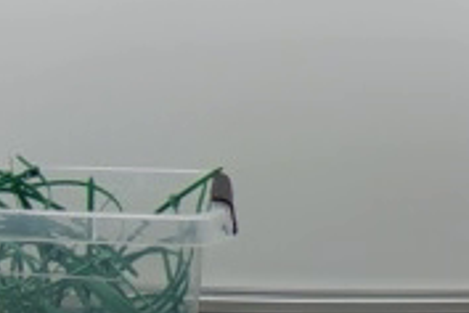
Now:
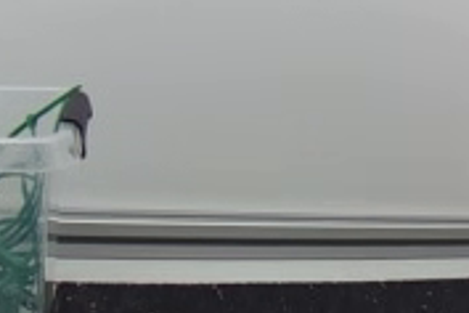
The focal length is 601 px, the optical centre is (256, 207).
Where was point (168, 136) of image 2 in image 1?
[297, 216]
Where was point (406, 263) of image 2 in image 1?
out of view
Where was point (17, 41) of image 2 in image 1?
[149, 124]
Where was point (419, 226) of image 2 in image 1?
out of view
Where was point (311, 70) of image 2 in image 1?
[433, 149]
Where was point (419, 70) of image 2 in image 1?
out of view
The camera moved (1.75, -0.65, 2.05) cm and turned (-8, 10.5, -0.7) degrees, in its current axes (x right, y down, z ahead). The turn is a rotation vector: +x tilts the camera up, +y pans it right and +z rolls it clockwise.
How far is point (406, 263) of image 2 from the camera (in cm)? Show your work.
In image 1: out of view, so can't triangulate
Depth ≈ 65.4 cm
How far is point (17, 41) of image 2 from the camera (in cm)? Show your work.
In image 1: (149, 124)
Lens distortion: too large to triangulate
Depth ≈ 53.6 cm
